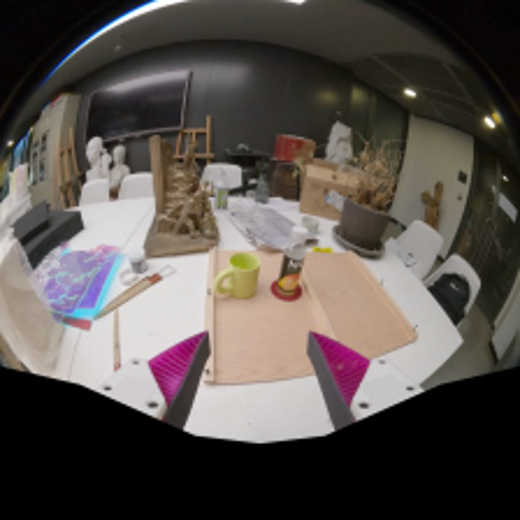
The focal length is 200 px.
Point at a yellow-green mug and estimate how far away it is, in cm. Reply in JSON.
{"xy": [242, 272], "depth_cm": 46.4}
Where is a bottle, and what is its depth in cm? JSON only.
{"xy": [293, 256], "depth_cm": 48.7}
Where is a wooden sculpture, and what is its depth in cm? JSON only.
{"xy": [184, 221], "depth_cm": 65.6}
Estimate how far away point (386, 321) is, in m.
0.489
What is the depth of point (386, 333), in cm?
45.1
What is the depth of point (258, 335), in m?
0.427
